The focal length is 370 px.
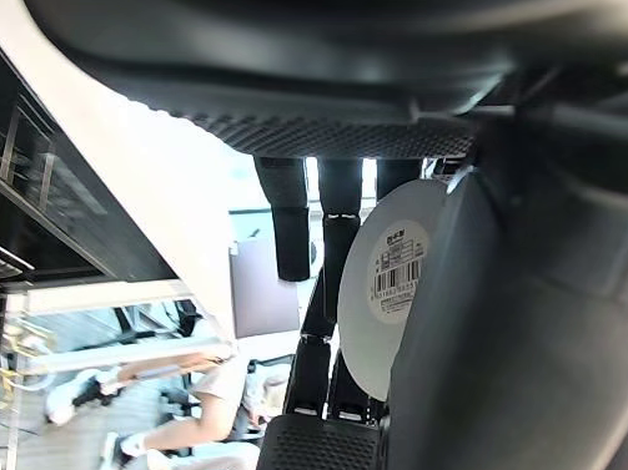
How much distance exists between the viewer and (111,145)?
13.25 inches

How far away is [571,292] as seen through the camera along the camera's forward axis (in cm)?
3.8

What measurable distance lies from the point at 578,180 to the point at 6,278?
0.761 m

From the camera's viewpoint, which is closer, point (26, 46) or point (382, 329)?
point (382, 329)

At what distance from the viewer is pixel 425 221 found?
9.0cm

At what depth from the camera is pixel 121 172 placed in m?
0.368

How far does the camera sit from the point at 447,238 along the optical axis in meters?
0.050

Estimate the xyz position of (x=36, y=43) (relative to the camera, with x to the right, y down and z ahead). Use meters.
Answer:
(-0.162, -0.113, 0.251)

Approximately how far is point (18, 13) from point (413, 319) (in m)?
0.282

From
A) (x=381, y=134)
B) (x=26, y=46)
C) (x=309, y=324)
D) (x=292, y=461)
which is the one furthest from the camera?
(x=26, y=46)

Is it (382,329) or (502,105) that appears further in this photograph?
(382,329)

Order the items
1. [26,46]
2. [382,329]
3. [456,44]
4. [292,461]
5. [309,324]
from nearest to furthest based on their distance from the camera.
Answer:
[456,44]
[382,329]
[292,461]
[309,324]
[26,46]

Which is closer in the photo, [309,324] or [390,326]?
[390,326]

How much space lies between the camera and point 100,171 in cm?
36.5

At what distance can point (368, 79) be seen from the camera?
47mm

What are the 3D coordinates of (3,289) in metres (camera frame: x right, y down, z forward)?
(-0.470, 0.086, 0.631)

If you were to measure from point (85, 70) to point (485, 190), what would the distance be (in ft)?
0.178

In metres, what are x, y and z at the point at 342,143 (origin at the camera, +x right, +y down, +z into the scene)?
(0.006, -0.019, 0.078)

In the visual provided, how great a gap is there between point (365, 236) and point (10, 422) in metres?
0.683

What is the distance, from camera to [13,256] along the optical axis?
0.576 m

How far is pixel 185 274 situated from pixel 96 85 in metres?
0.355

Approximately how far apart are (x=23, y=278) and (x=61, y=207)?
0.252 meters

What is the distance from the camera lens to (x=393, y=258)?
0.096 meters
